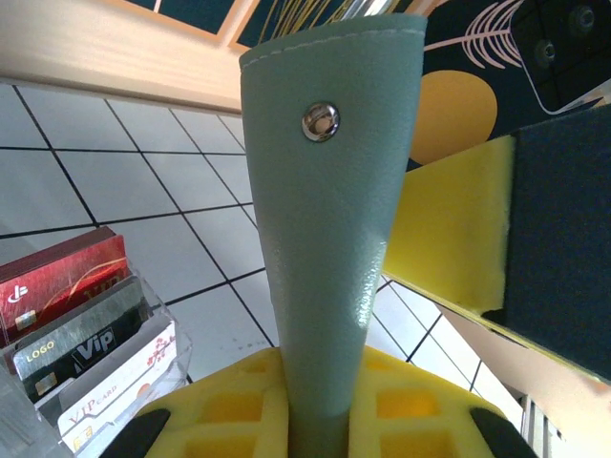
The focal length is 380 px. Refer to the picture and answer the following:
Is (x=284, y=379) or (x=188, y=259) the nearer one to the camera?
(x=284, y=379)

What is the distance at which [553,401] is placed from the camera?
0.656 m

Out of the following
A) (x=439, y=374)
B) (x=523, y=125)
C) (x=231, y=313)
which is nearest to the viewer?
(x=231, y=313)

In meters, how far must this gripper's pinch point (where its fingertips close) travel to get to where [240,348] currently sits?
0.286

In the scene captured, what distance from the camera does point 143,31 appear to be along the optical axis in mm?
494

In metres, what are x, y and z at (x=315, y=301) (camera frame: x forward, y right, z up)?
(0.065, 0.002, -0.012)

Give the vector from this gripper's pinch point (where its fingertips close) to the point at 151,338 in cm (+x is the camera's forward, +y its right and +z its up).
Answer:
(16.3, -10.5, -3.9)

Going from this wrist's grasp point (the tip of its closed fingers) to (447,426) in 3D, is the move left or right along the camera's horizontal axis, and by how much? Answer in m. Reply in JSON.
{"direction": "right", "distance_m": 0.021}

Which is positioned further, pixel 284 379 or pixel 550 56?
pixel 550 56

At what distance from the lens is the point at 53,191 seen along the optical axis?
1.144ft

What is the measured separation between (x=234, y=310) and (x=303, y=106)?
352 mm

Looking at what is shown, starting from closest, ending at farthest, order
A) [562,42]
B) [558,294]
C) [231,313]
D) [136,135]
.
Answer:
[558,294] < [562,42] < [231,313] < [136,135]

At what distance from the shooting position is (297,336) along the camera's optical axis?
6.7cm

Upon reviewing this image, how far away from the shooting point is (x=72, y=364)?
0.742 feet

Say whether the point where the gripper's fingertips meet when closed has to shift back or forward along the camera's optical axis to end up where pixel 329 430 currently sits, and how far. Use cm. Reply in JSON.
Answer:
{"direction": "back", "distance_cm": 2.7}

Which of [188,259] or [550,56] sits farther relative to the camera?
[188,259]

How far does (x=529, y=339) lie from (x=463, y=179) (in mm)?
31

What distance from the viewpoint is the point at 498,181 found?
6.8 centimetres

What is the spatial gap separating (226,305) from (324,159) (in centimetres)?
34.8

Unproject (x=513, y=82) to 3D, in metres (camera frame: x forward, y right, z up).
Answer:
(0.633, 0.354, 0.251)

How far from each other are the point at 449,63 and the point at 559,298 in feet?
2.391

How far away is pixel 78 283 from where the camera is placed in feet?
0.792

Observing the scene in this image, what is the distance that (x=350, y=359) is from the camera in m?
0.067

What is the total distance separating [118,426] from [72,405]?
0.145 ft

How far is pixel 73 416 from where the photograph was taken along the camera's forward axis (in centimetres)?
20.4

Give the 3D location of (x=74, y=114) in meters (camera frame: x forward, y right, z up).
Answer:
(0.431, -0.264, 0.134)

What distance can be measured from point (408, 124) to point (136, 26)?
541mm
